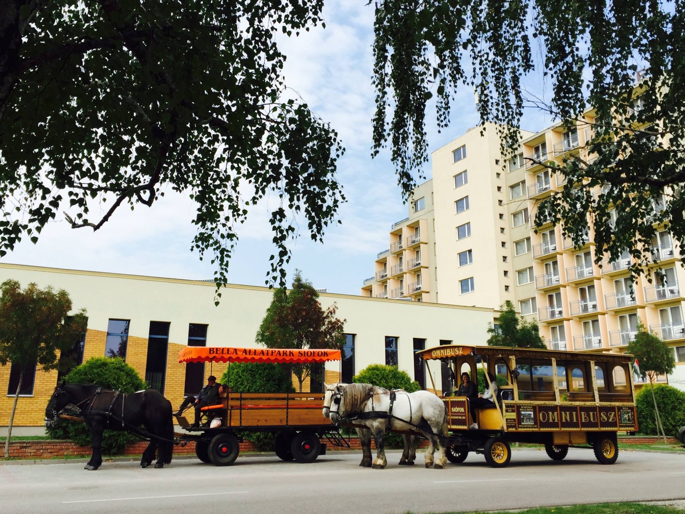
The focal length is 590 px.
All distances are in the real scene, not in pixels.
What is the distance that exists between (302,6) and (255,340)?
17.4m

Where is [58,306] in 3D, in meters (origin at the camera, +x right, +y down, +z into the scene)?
(-8.70, 1.52, 18.17)

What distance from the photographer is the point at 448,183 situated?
5925 cm

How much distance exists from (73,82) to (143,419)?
11.2m

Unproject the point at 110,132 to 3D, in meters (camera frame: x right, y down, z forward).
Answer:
(-2.76, -1.49, 7.06)

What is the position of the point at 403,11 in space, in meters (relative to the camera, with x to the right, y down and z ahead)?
(0.79, -3.13, 7.58)

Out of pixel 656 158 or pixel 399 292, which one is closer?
pixel 656 158

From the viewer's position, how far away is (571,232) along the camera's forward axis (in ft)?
31.5

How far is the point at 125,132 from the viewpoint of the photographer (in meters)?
7.46

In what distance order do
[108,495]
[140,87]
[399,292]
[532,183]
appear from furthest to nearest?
[399,292], [532,183], [108,495], [140,87]

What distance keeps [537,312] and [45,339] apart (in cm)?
4219

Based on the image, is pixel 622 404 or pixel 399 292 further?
pixel 399 292

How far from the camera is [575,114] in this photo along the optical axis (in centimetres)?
870

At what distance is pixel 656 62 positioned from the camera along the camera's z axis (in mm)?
7266

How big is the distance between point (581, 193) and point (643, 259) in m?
1.51

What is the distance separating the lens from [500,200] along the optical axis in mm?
54406

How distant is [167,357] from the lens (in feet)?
84.1

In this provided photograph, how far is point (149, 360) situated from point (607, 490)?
19676 millimetres

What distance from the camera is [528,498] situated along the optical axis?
32.4 ft

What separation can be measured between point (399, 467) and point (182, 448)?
7671 mm

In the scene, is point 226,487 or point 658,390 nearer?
point 226,487

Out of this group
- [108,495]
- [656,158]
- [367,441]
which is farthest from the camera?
[367,441]

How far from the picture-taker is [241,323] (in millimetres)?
27562
